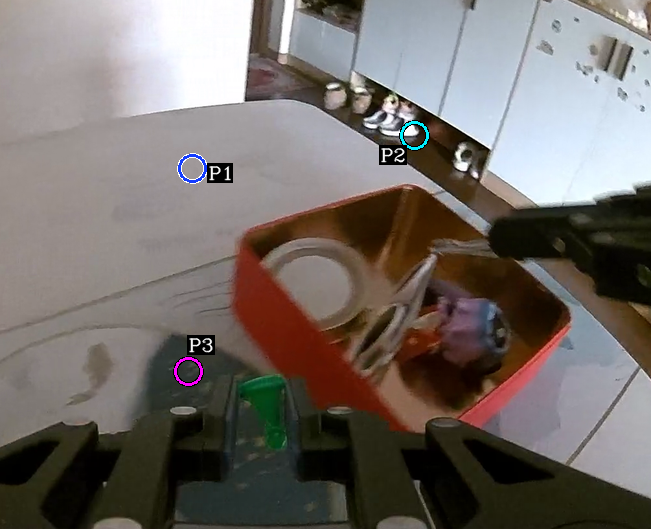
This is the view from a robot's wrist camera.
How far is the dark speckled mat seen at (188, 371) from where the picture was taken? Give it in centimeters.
29.9
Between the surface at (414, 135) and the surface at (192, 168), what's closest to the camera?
surface at (192, 168)
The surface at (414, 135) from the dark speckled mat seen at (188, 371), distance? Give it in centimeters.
238.2
